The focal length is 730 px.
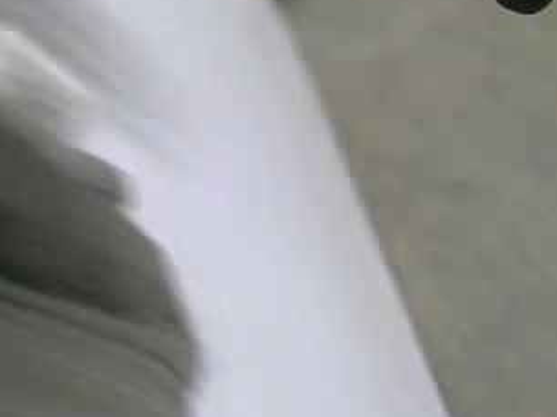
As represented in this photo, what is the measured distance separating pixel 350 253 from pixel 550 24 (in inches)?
12.18

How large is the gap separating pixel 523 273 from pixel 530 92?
179mm

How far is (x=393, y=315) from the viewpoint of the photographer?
0.659m

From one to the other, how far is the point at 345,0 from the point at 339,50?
0.069m

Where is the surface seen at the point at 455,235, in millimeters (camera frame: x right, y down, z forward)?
(166, 25, 700)

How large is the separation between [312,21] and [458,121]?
0.245 meters

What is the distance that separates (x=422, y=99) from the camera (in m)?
0.766

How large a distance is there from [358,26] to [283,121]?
23.6 cm

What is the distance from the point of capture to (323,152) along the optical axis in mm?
734

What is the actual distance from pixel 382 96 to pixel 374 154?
0.070 m

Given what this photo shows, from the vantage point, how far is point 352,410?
474mm

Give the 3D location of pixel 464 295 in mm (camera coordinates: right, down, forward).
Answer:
(169, 79, 678)

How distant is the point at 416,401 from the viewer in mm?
595

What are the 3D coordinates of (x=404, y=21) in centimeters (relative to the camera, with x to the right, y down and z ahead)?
(14.0, -21.1, 81.1)

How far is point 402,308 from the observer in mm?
691

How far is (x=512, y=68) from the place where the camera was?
72.5 cm

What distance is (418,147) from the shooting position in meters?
0.749

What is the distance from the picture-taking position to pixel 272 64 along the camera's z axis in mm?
727
